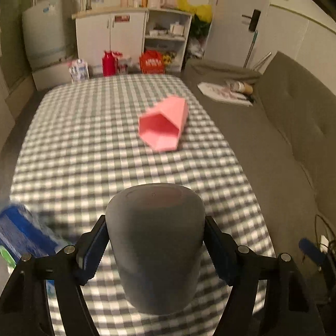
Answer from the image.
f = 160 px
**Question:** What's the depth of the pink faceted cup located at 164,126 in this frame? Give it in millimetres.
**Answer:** 249 mm

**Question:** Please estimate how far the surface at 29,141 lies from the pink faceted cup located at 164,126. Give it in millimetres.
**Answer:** 265 mm

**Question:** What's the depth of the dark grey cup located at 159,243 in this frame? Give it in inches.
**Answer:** 2.9 in

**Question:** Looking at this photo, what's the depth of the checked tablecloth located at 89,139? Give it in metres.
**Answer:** 0.245 m

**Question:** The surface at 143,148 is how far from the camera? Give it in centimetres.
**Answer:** 25.1 cm

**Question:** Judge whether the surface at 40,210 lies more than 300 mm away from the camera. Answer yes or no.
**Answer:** no

